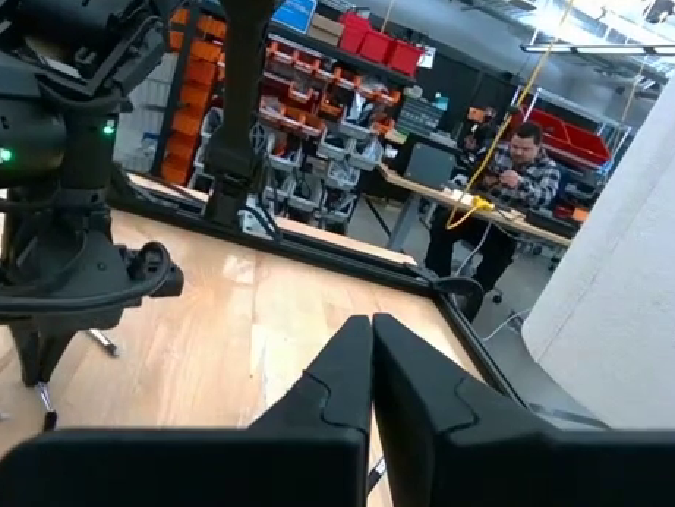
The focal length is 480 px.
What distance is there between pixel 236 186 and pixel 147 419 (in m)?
0.40

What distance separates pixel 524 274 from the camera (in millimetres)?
3726

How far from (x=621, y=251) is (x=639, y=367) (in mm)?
55

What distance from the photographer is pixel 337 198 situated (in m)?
2.38

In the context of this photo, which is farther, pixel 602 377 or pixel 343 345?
pixel 602 377

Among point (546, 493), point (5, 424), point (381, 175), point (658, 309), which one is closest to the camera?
point (546, 493)

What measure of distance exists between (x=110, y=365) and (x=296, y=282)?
0.30m

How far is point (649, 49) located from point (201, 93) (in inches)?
150.10

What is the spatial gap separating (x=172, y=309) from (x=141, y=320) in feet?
0.12

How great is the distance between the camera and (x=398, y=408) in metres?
0.08

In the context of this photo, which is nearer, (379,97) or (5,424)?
(5,424)

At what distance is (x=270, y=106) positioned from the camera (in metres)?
2.14

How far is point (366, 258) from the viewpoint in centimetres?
78.0

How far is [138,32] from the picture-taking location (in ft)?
0.85

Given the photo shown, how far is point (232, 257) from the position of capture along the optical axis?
0.64 meters

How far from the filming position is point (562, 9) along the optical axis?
13.515ft

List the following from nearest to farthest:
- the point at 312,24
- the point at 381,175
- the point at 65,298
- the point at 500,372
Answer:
the point at 65,298 < the point at 500,372 < the point at 312,24 < the point at 381,175

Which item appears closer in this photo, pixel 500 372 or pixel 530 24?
pixel 500 372

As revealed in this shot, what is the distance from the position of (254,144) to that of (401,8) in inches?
164.36

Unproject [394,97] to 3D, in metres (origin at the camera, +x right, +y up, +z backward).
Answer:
(0.265, 0.729, -2.219)

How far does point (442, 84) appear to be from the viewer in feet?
13.68

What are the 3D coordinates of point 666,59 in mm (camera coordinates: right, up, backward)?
(2801, 1652, -4088)

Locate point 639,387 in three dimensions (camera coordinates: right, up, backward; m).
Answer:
(0.134, -0.060, -0.214)
